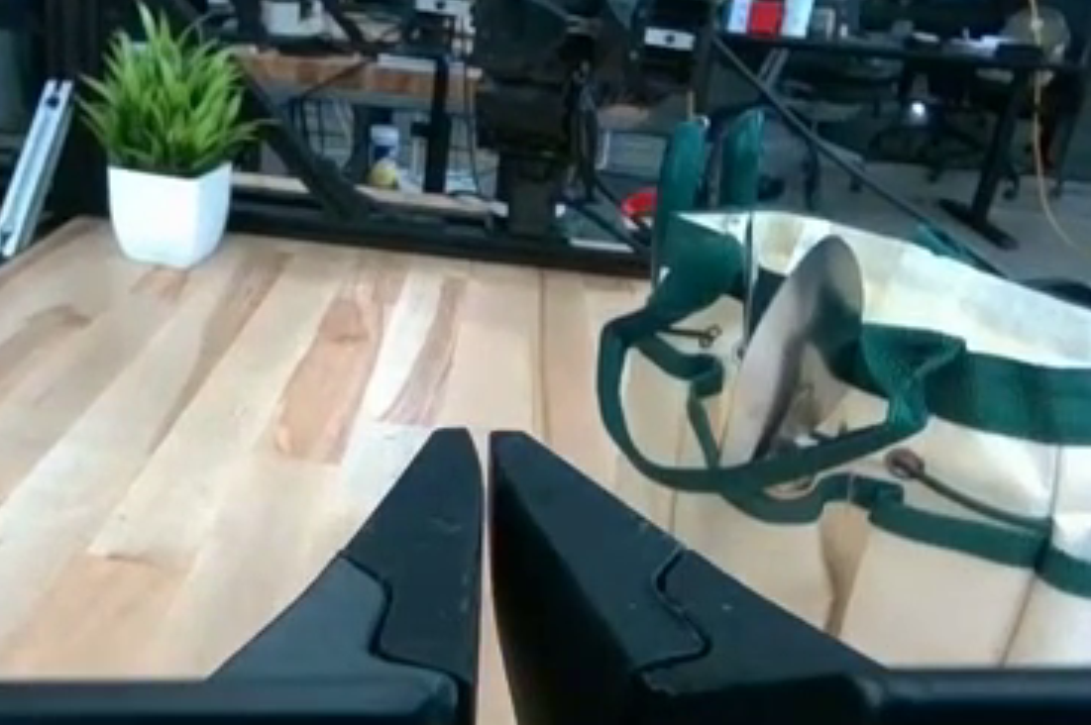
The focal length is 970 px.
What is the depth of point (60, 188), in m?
0.754
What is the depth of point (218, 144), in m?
0.658
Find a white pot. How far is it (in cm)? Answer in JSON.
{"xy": [164, 209], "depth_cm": 66.4}
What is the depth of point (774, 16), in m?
3.802
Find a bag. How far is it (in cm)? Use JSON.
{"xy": [952, 530], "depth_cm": 24.9}
